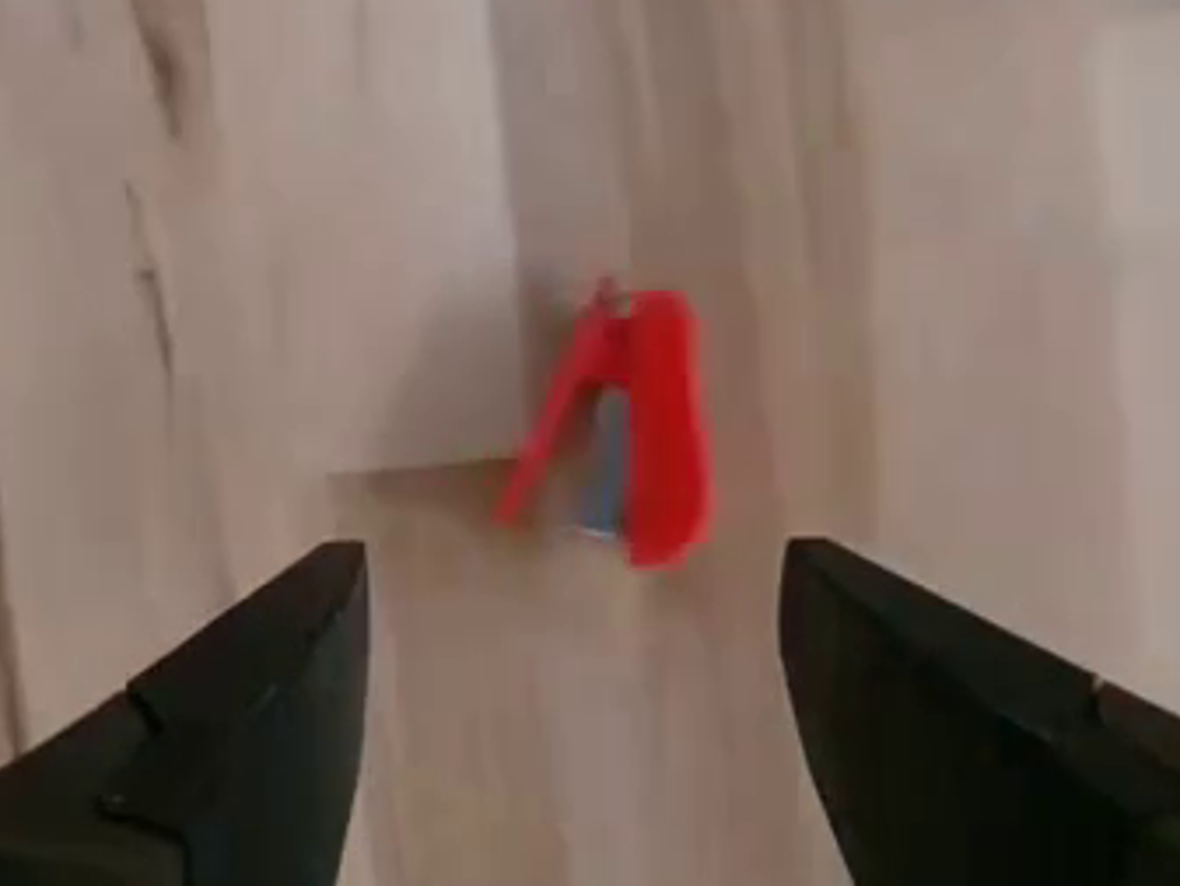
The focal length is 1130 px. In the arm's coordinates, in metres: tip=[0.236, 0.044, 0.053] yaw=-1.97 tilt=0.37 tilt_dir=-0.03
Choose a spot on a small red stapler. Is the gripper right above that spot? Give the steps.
Small red stapler: at (621, 471)
Going straight down, the gripper lands at: (607, 507)
Gap right in the image ≈ 0.002 m
Gap up in the image ≈ 0.005 m
Image right, in the arm's axes = (cos(yaw), sin(yaw)) = (cos(-1.97), sin(-1.97)) = (-0.389, -0.921)
Image up, in the arm's axes = (-sin(yaw), cos(yaw)) = (0.921, -0.389)
Move = gap right · image right + gap up · image up = 0.002 · (-0.389, -0.921) + 0.005 · (0.921, -0.389) = (0.004, -0.004) m
Target = tip + move = (0.236, 0.044) + (0.004, -0.004) = (0.240, 0.040) m
Length of the move = √(0.004² + (-0.004)²) = 0.006 m
Lined up (within 0.02 m)? 0.006 < 0.02, so yes
